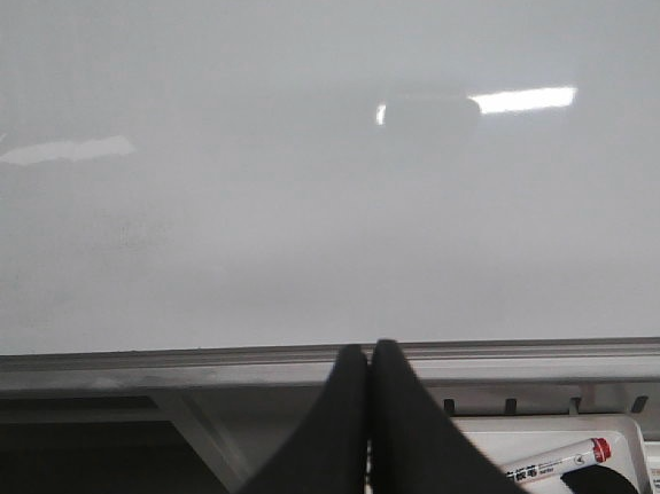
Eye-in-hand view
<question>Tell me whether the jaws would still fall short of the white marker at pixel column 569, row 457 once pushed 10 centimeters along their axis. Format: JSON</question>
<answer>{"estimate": true}</answer>
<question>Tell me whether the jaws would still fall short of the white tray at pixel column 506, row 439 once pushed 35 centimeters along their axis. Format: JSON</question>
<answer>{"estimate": false}</answer>
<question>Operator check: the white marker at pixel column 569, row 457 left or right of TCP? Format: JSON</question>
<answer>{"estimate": "right"}</answer>
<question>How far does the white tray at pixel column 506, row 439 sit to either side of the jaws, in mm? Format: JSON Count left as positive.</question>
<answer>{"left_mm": -92}</answer>
